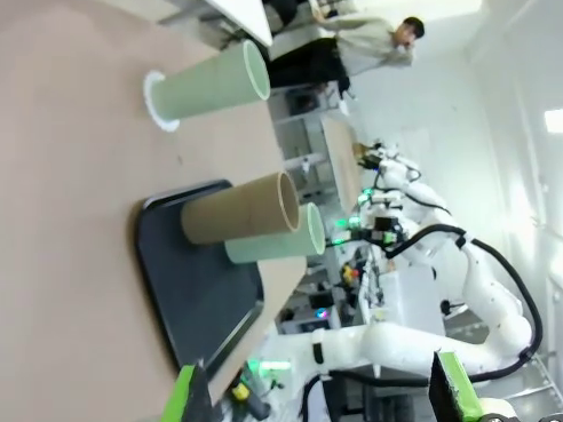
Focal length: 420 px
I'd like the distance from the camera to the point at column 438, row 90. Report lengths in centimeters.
472.0
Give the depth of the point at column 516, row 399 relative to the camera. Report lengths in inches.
133.0
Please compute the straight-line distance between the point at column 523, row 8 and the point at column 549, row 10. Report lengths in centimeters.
39.0
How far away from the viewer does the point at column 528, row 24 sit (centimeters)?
303.1
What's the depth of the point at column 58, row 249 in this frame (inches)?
14.5
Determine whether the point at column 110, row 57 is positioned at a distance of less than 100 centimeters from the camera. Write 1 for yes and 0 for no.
1
